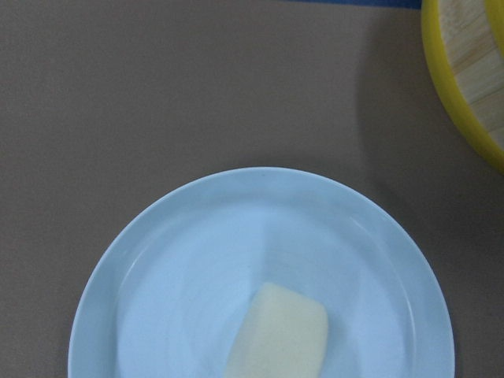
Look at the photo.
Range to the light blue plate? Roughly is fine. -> Estimated at 0.19 m.
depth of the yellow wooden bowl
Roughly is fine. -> The yellow wooden bowl sits about 0.18 m away.
